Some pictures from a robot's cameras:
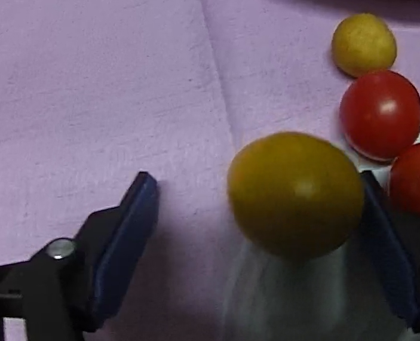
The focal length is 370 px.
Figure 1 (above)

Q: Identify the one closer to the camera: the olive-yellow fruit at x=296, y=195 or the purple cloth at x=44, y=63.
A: The olive-yellow fruit.
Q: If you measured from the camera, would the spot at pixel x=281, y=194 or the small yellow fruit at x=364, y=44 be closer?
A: The spot at pixel x=281, y=194.
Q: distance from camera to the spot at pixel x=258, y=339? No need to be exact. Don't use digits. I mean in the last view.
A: Four inches.
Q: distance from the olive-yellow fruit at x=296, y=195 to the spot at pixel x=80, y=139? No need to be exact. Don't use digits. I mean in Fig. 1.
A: Four inches.
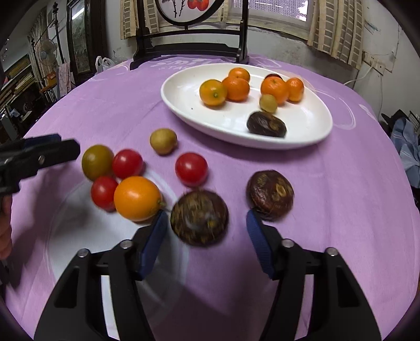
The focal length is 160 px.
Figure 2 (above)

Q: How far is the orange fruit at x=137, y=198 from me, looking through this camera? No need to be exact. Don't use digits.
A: Four inches.
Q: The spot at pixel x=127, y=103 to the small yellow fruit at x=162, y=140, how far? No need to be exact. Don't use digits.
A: Six inches.
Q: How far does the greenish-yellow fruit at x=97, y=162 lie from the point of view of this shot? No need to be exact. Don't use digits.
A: Five inches.
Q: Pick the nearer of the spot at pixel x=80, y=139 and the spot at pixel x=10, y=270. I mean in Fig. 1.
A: The spot at pixel x=10, y=270.
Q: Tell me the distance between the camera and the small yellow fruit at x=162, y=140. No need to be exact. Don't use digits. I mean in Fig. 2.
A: Six inches.
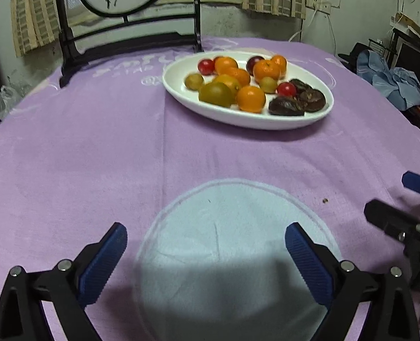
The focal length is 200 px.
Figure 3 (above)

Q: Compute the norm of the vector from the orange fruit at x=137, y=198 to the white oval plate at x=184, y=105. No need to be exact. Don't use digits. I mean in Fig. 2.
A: Six inches.
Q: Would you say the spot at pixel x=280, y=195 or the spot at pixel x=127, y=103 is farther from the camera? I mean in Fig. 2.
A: The spot at pixel x=127, y=103.
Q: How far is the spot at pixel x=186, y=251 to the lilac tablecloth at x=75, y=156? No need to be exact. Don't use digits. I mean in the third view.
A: Seven inches.
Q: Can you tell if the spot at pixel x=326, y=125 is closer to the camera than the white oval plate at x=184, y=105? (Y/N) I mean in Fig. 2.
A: Y.
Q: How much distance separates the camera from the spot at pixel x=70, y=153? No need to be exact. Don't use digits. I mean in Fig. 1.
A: Six inches.
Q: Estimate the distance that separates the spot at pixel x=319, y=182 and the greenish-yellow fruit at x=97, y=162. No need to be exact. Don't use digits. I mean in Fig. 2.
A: Nine inches.
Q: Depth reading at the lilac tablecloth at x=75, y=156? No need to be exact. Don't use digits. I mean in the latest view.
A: Eight inches.
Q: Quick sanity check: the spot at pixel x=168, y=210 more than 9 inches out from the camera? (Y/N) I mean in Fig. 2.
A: N.
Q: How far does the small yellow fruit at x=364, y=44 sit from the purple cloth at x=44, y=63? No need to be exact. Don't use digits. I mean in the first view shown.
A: Six inches.
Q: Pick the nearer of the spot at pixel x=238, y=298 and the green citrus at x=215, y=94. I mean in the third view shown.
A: The spot at pixel x=238, y=298.
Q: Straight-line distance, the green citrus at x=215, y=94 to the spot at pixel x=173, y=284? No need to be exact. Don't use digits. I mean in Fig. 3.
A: Seven inches.
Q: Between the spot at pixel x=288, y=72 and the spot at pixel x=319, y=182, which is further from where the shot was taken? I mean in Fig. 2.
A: The spot at pixel x=288, y=72.
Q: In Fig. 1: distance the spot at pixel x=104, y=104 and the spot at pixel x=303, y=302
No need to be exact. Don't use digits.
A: Four inches.
